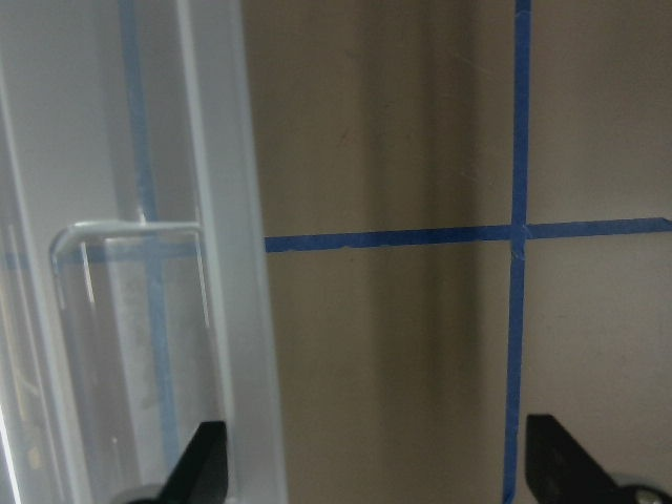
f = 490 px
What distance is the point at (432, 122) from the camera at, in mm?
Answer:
Depth: 305 mm.
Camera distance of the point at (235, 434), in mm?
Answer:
330 mm from the camera.
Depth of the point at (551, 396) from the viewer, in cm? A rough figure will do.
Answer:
34 cm, roughly.
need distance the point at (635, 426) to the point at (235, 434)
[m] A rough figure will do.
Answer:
About 0.29 m apart.
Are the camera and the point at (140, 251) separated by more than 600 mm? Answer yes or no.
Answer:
no
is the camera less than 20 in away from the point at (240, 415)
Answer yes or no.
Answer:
yes
